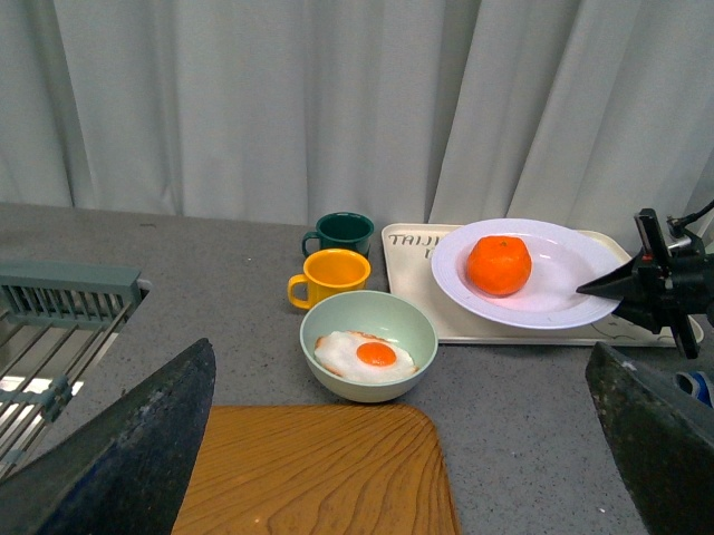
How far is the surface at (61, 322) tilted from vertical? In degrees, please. 79
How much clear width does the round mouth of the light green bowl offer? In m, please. 0.127
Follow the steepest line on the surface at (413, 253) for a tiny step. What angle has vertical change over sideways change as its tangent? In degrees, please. 2
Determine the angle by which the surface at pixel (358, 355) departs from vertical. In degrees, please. 86
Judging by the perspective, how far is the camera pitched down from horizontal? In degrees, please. 32
